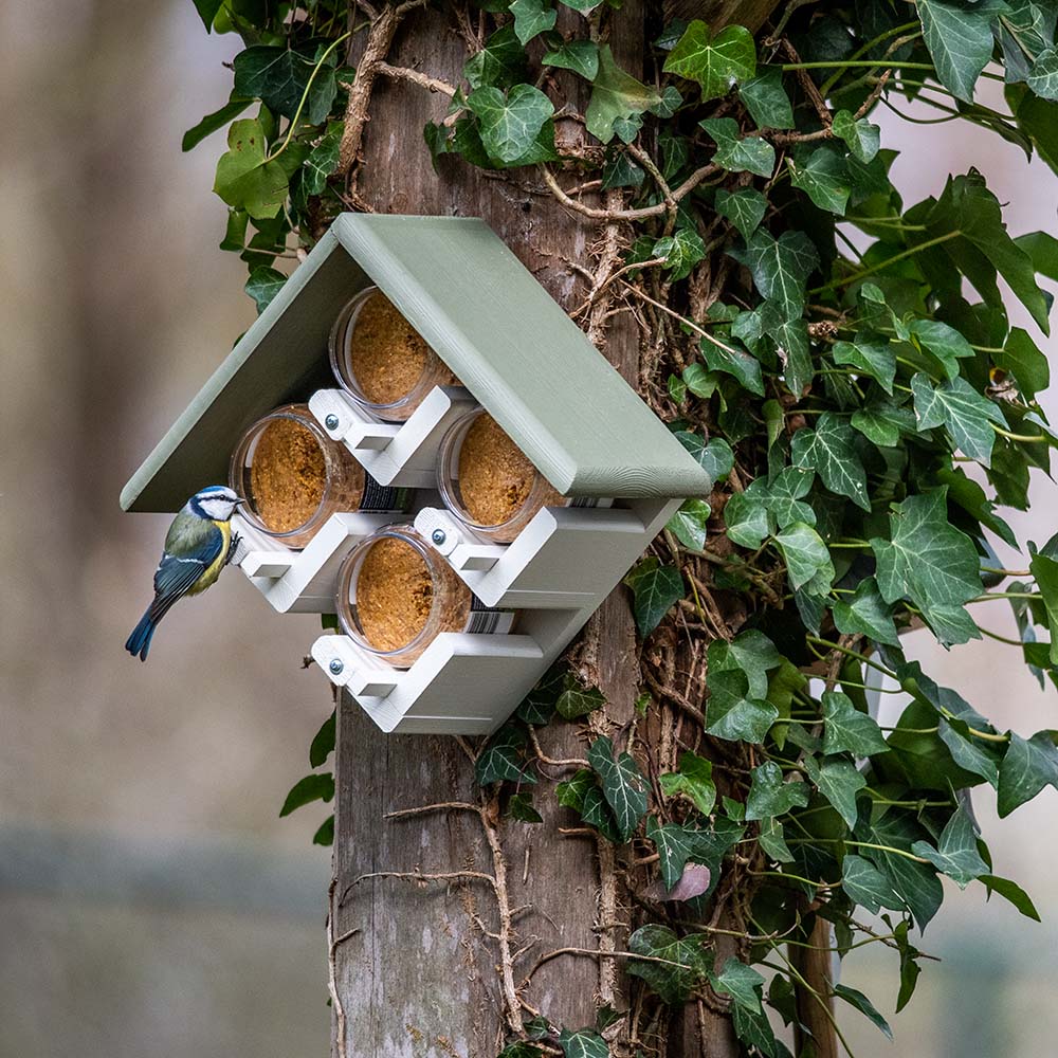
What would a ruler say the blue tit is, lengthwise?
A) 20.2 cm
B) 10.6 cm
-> B)
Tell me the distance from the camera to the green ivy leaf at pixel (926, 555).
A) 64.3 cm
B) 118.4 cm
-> B)
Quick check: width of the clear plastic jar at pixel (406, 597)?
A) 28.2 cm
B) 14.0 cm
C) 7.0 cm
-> C)
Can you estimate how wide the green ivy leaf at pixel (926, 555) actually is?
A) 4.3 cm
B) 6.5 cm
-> B)
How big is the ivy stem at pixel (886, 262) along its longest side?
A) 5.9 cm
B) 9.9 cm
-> B)
